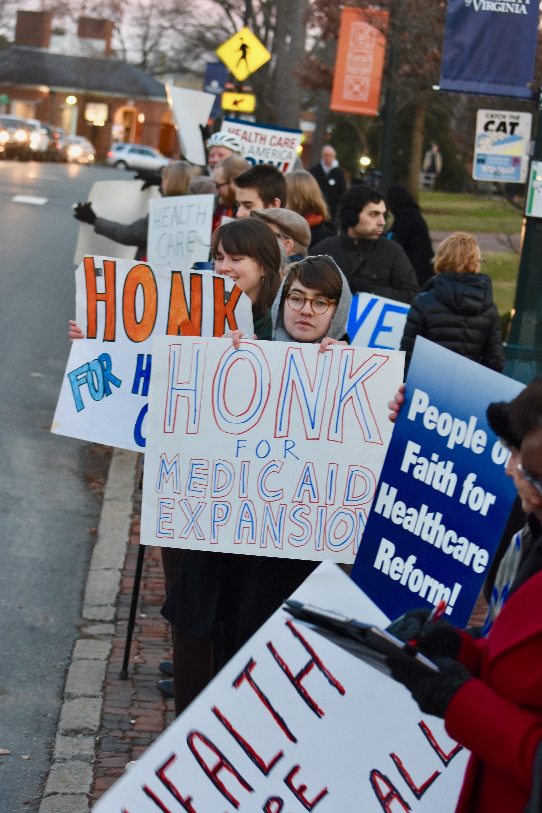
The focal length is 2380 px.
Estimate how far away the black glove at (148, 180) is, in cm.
1470.0
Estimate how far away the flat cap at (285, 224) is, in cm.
950.0
